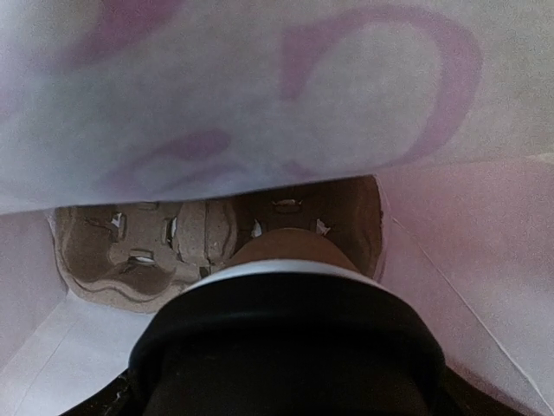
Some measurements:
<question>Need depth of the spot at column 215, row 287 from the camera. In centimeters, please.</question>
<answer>6.3 cm</answer>
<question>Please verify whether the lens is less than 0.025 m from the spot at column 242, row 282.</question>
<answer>nope</answer>
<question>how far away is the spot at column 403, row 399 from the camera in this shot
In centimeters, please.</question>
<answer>4.7 cm</answer>
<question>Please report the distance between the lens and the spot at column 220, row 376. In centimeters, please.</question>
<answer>4.8 cm</answer>
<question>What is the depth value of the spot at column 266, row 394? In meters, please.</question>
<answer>0.043 m</answer>
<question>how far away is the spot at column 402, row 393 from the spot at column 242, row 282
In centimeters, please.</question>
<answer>4.2 cm</answer>
